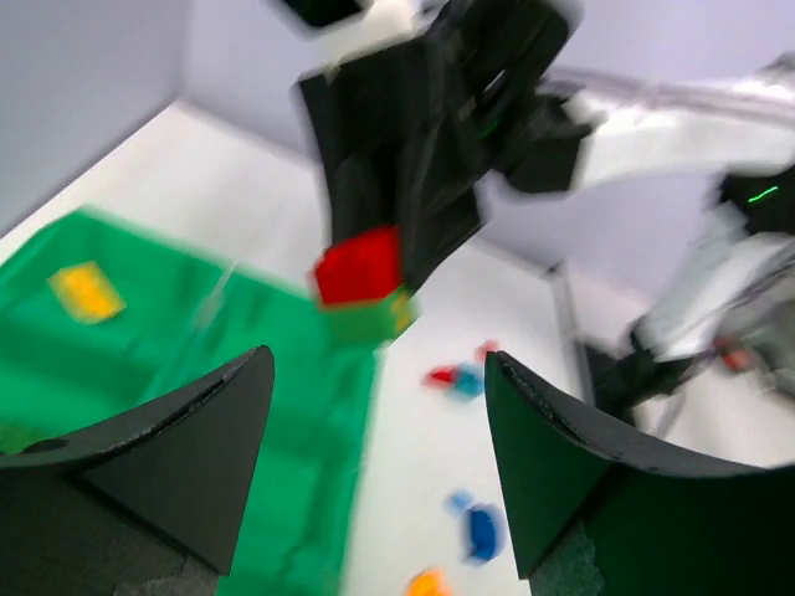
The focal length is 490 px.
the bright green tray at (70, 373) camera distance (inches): 15
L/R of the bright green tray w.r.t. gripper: left
